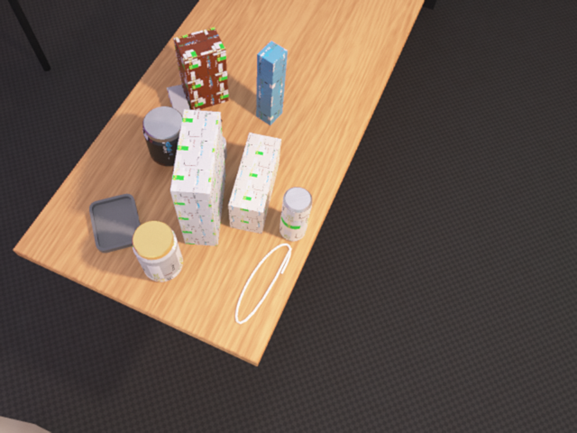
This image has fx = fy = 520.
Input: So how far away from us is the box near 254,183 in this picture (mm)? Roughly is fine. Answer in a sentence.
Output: The box near 254,183 sits 979 mm from the camera.
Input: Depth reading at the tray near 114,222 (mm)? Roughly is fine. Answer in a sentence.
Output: From where the picture was taken, the tray near 114,222 is about 1028 mm away.
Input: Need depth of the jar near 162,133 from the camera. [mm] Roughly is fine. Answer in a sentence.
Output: In camera coordinates, the jar near 162,133 has a depth of 1009 mm.
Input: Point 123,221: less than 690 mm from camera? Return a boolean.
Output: false
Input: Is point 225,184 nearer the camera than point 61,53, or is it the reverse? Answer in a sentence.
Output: Between point 61,53 and point 225,184, the nearer to the camera turns out to be point 225,184.
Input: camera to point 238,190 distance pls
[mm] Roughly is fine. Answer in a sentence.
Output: The distance from the camera to point 238,190 is 970 mm.
